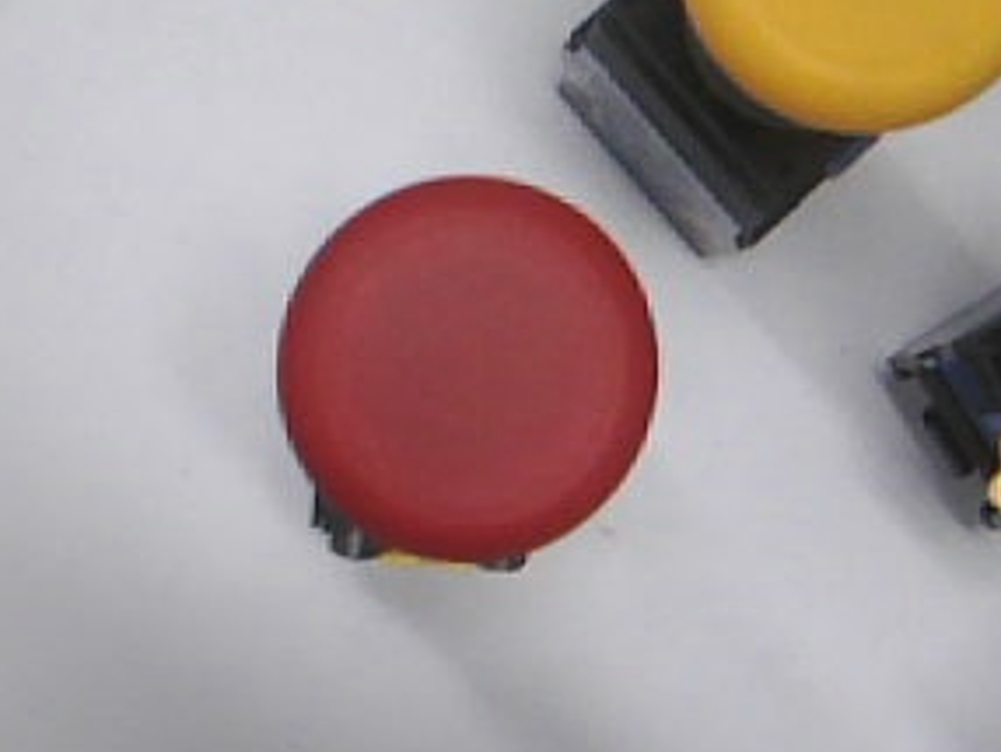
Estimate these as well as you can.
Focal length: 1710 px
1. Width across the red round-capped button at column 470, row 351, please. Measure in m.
0.037
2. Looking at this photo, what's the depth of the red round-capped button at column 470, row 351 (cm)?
16.9
